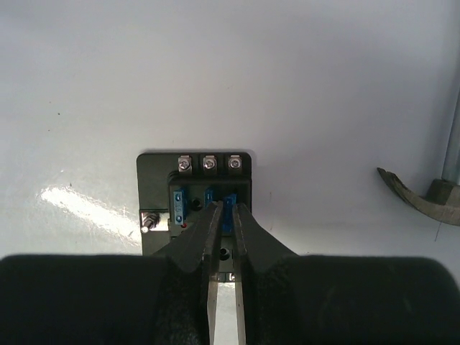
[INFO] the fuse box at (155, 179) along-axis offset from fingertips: 2.5 cm
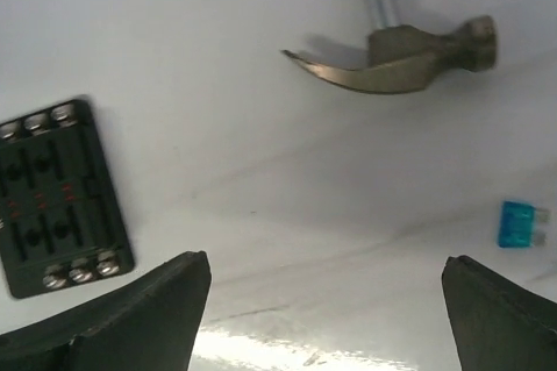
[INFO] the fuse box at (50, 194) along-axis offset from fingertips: 5.1 cm
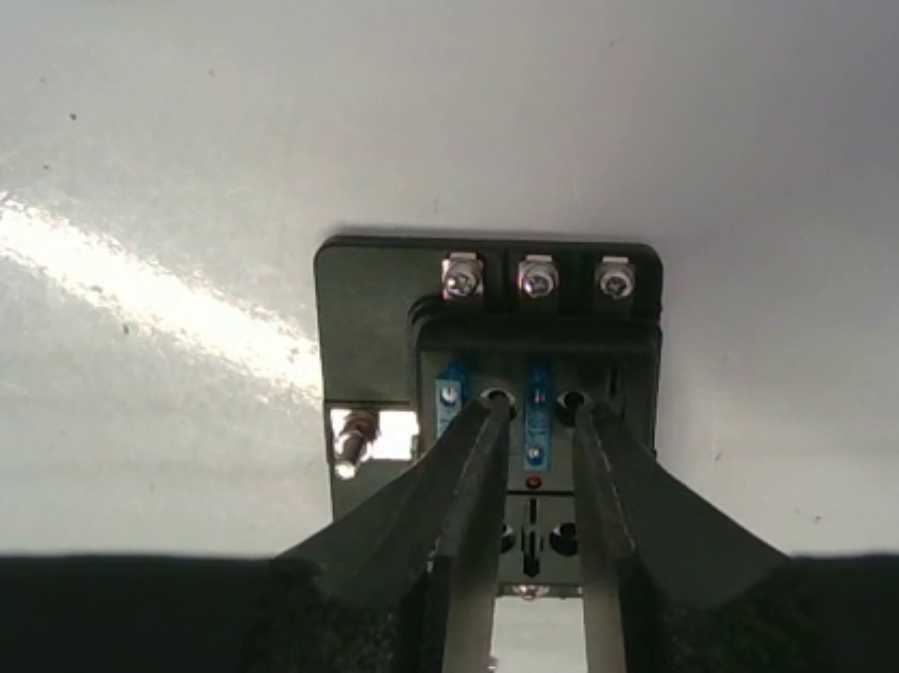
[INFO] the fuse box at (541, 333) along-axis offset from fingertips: 1.9 cm
